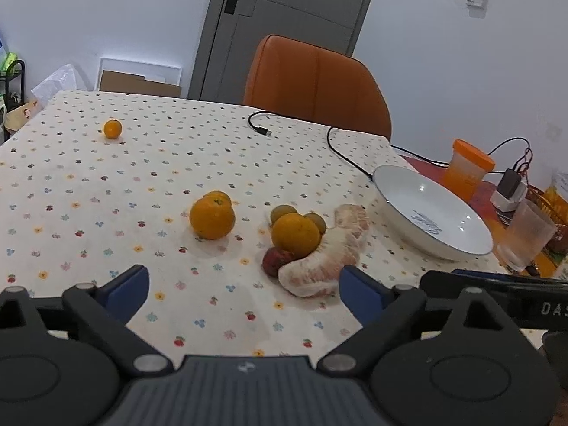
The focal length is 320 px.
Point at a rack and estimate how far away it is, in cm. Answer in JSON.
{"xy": [14, 99], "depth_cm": 136.7}
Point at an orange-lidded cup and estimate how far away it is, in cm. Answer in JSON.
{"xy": [471, 164], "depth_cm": 49.2}
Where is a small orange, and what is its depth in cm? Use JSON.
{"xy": [211, 214], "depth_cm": 25.9}
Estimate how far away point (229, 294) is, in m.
0.227
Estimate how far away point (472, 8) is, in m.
0.853
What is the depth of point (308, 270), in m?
0.242
